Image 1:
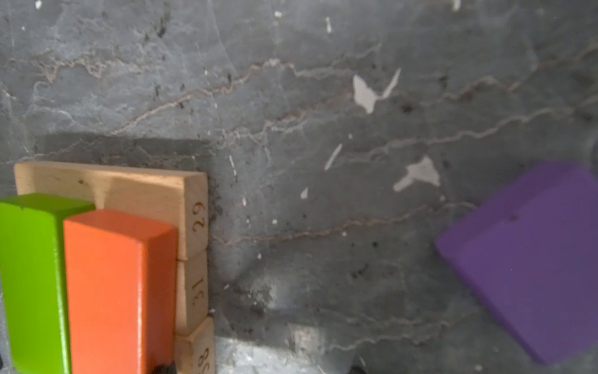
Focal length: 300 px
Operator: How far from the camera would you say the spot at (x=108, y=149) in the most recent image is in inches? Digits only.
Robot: 4
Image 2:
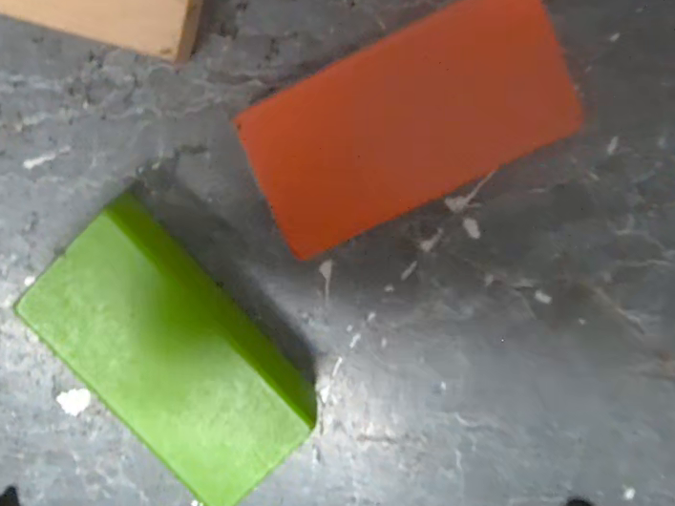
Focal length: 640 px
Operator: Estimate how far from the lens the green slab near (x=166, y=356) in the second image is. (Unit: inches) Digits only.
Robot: 5
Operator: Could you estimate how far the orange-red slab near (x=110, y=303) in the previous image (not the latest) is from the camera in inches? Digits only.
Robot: 3
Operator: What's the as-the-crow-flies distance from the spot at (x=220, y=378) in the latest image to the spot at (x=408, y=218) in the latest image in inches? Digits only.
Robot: 2
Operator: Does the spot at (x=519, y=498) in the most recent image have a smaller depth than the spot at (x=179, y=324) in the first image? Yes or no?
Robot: No.
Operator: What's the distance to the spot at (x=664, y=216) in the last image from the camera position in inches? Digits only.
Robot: 6
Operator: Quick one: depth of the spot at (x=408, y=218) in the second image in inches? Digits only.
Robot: 5
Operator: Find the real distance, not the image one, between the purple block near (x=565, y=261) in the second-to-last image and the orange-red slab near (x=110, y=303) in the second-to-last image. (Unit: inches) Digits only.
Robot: 4
